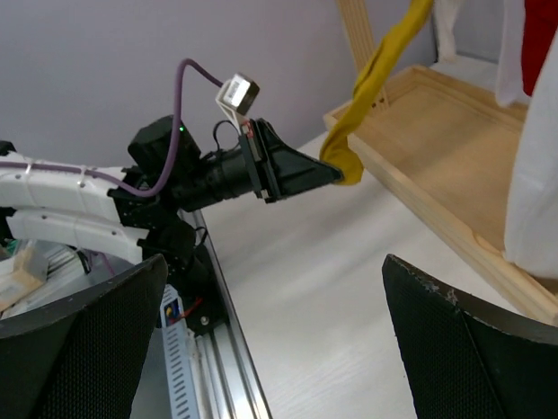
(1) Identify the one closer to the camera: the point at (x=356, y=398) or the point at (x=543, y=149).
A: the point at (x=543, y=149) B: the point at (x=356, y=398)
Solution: A
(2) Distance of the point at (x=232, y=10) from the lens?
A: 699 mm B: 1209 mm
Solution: A
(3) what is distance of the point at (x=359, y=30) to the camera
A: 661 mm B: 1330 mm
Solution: A
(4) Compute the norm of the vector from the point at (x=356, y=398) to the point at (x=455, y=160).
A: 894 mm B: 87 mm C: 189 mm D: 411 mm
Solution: D
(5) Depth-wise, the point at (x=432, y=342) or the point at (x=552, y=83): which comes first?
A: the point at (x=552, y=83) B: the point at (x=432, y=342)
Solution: B
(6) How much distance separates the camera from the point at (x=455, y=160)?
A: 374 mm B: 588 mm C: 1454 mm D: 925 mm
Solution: B
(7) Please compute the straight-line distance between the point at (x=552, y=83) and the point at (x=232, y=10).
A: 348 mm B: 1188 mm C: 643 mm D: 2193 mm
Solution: C
